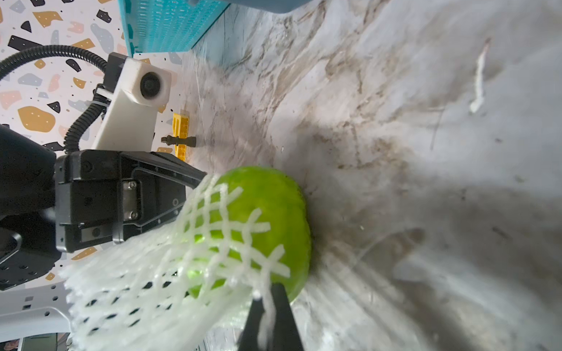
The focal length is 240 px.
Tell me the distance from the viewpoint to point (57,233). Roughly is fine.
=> About 16 centimeters.
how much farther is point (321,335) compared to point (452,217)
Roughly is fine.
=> About 5 centimeters.
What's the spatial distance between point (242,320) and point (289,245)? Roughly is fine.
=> About 4 centimeters.
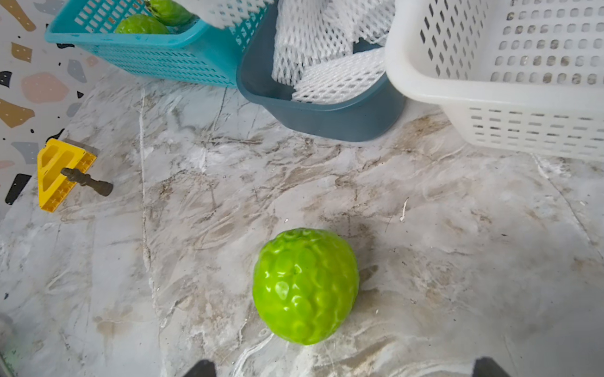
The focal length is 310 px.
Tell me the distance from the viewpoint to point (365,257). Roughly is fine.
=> About 24 centimeters.
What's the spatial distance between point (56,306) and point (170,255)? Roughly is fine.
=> About 17 centimeters.
